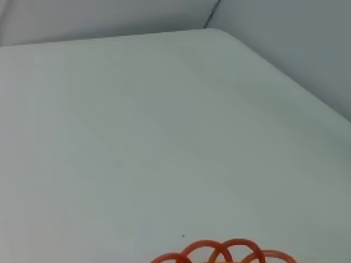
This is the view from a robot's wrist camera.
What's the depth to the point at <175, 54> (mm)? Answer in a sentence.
Seen from the camera, the point at <175, 54> lies at a depth of 816 millimetres.
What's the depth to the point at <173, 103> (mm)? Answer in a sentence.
Seen from the camera, the point at <173, 103> lies at a depth of 708 millimetres.
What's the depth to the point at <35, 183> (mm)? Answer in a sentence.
Seen from the camera, the point at <35, 183> lies at a depth of 501 millimetres.
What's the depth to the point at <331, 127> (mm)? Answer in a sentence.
Seen from the camera, the point at <331, 127> lies at a depth of 856 millimetres.
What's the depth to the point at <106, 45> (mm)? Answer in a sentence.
Seen from the camera, the point at <106, 45> lies at a depth of 748 millimetres.
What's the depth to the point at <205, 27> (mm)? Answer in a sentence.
Seen from the camera, the point at <205, 27> lies at a depth of 1011 millimetres.
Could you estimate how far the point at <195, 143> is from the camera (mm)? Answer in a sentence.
From the lens, the point at <195, 143> is about 660 millimetres away.
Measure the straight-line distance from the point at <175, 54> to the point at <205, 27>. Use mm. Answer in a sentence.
The Euclidean distance from the point at <175, 54> to the point at <205, 27> measures 205 millimetres.
